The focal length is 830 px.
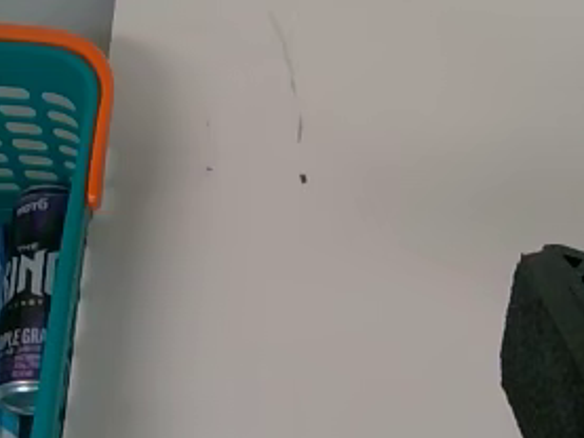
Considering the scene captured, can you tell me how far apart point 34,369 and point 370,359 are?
8.49 inches

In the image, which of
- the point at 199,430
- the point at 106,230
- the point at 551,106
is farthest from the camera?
the point at 551,106

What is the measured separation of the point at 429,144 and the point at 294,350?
0.158 m

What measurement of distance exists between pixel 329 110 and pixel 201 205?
105mm

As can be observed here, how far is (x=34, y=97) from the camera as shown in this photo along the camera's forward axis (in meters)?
0.529

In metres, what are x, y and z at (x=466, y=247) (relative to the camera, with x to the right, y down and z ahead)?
(0.102, 0.016, 0.487)

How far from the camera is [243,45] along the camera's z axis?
1.795 feet

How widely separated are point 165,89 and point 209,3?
0.250 ft

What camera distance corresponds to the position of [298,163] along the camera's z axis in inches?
20.05

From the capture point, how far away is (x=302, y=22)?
0.557 m

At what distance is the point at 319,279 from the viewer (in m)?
0.476

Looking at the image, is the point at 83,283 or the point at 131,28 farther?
the point at 131,28

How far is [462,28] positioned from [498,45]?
0.027m

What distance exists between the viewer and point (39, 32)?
484 millimetres

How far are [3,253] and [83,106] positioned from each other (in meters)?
0.154

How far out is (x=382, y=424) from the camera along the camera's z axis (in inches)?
17.34

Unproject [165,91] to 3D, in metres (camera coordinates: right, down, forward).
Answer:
(-0.082, -0.083, 0.530)

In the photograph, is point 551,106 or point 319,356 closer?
point 319,356

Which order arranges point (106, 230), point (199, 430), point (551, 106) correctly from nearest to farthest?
point (199, 430), point (106, 230), point (551, 106)

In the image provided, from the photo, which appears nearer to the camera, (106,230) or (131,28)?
(106,230)

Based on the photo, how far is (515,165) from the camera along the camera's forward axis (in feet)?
1.681

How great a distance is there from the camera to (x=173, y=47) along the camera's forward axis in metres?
0.545

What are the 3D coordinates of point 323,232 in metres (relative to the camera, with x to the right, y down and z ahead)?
(0.018, 0.008, 0.489)
